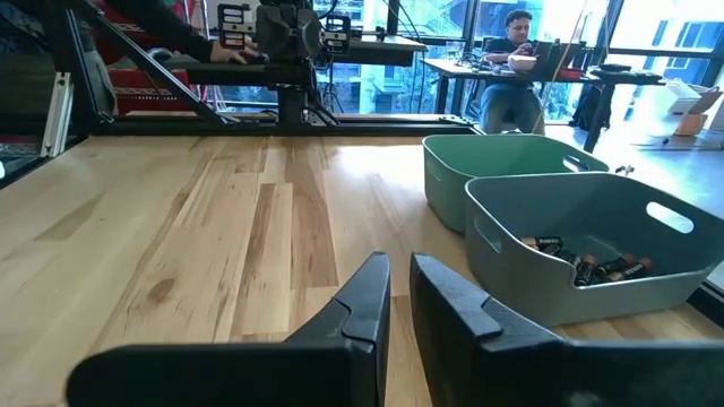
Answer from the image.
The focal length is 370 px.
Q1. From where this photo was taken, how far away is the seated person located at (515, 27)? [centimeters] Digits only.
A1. 289.1

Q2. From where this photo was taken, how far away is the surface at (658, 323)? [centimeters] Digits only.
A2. 31.5

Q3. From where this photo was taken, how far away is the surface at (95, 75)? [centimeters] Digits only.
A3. 64.4

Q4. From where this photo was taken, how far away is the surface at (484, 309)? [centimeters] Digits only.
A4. 6.9

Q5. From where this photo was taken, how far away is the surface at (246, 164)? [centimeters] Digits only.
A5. 57.7

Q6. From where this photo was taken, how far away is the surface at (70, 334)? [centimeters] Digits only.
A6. 26.8

